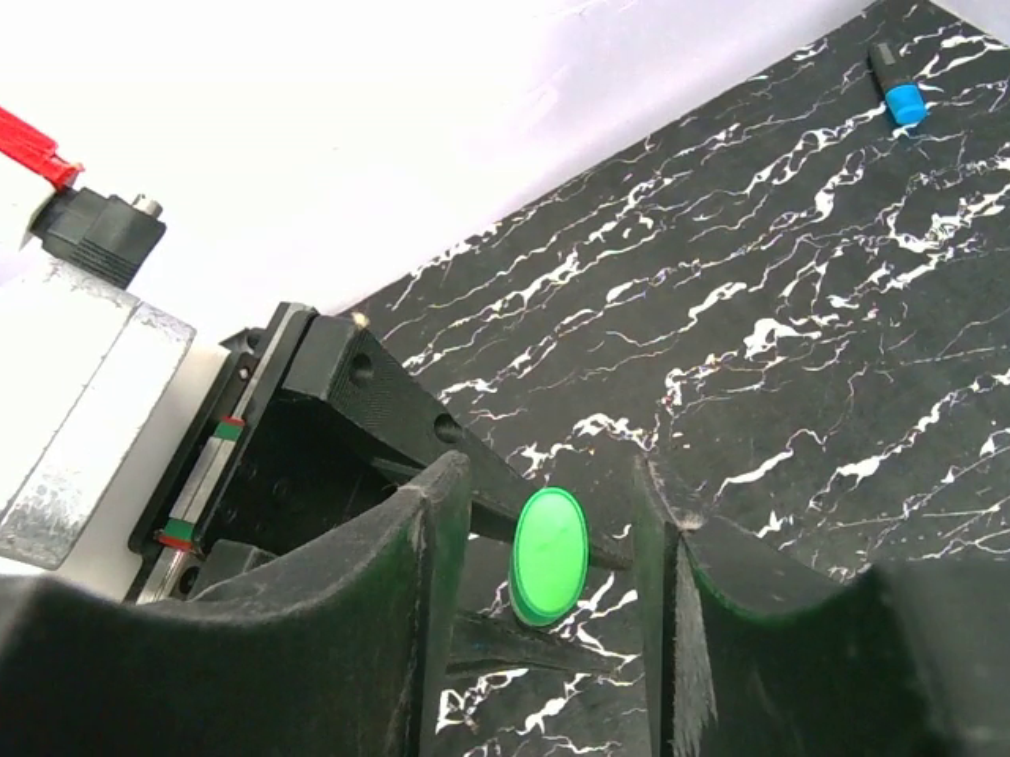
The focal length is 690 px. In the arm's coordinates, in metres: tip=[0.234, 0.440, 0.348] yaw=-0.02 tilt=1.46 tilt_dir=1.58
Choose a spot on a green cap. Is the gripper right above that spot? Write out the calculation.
Green cap: at (546, 566)
Spot straight below the gripper: (577, 511)
Offset right in the image ~ -0.008 m
Offset up in the image ~ -0.014 m
Image right, in the arm's axes = (cos(yaw), sin(yaw)) = (cos(-0.02), sin(-0.02)) = (1.000, -0.020)
Image up, in the arm's axes = (-sin(yaw), cos(yaw)) = (0.020, 1.000)
Move = offset right * image right + offset up * image up = -0.008 * (1.000, -0.020) + (-0.014) * (0.020, 1.000) = (-0.008, -0.014) m
Goal = tip + move = (0.234, 0.440) + (-0.008, -0.014) = (0.226, 0.426) m
Distance to move = sqrt((-0.008)**2 + (-0.014)**2) = 0.016 m
Lined up (within 0.02 m)? 0.016 < 0.02, so yes
